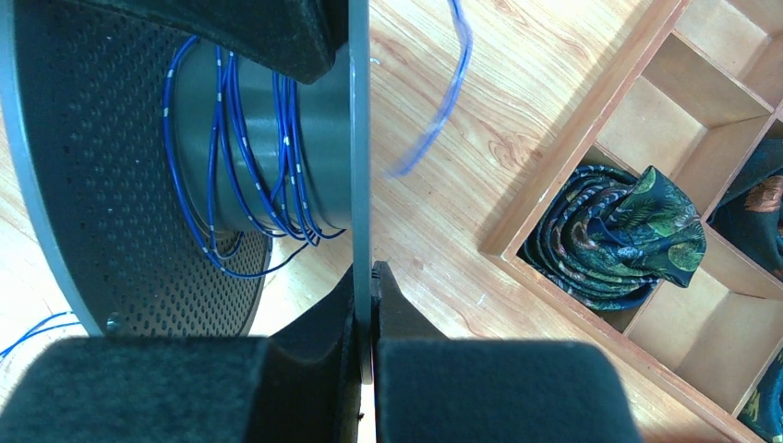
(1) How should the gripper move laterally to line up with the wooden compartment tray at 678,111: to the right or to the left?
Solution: Right.
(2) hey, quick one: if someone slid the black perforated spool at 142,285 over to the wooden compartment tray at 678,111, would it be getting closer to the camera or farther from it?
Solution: Farther.
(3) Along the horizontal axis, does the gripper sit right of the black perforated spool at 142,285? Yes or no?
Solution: Yes.
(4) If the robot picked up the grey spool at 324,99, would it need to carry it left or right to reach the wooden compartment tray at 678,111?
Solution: Right.
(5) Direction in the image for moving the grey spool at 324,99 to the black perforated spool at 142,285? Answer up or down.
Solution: Down.
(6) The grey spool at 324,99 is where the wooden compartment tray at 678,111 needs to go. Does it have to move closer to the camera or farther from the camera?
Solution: Closer.
